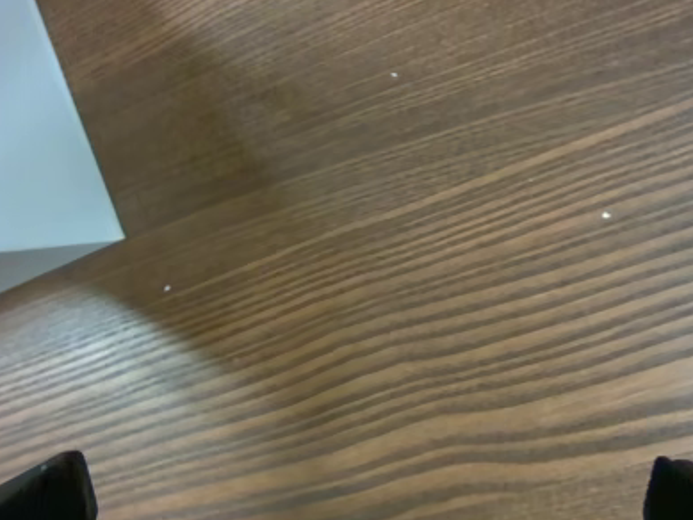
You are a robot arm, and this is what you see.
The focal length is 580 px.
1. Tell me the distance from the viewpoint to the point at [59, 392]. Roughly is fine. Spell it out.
Three hundred forty-three millimetres.
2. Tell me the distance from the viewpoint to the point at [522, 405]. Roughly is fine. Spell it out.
Two hundred sixty-seven millimetres.
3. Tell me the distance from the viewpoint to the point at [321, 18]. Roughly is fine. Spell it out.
Two hundred seventy-six millimetres.
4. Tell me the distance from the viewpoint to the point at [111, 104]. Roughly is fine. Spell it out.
Three hundred thirteen millimetres.
